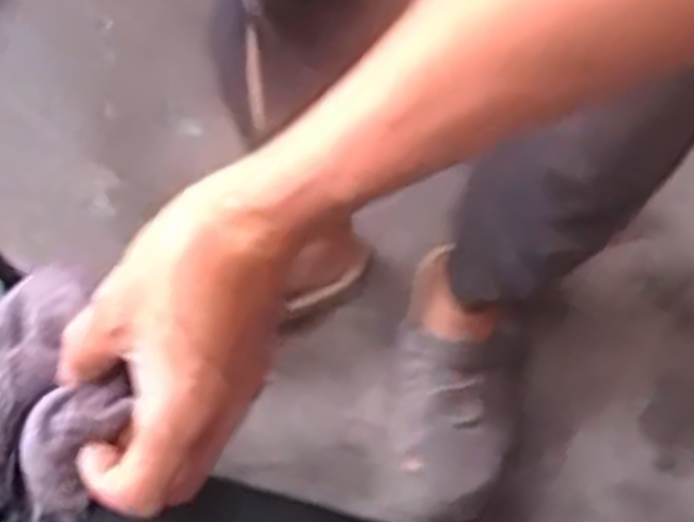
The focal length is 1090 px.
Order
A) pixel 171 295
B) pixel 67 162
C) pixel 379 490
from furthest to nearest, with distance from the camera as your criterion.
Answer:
pixel 67 162, pixel 379 490, pixel 171 295

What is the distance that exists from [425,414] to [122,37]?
1.769 feet

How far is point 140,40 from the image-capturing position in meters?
1.199

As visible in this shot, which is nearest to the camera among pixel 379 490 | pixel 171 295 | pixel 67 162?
pixel 171 295

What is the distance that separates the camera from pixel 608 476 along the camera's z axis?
104.9 cm

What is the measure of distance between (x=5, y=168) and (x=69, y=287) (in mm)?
661

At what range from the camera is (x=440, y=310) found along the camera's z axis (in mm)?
1019

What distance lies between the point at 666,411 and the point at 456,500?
239 millimetres

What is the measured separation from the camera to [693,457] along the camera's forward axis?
107.0 cm

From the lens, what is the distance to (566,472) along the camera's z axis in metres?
1.040

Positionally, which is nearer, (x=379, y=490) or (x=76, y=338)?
(x=76, y=338)

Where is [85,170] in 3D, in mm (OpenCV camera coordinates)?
(-271, -94, 1118)

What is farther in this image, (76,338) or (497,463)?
(497,463)

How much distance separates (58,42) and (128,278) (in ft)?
2.730

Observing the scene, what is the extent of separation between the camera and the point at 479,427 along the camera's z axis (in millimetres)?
1024

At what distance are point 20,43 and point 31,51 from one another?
1.7 cm

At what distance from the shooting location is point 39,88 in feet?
3.871

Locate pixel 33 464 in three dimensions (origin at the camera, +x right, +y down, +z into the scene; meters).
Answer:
(-0.135, 0.087, 0.470)

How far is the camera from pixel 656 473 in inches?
41.74

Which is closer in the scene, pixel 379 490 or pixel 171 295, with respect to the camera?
pixel 171 295

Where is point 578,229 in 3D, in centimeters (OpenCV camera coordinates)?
(17.1, -2.4, 81.1)

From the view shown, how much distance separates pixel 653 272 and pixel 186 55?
0.557m

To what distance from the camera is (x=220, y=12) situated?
0.901 m
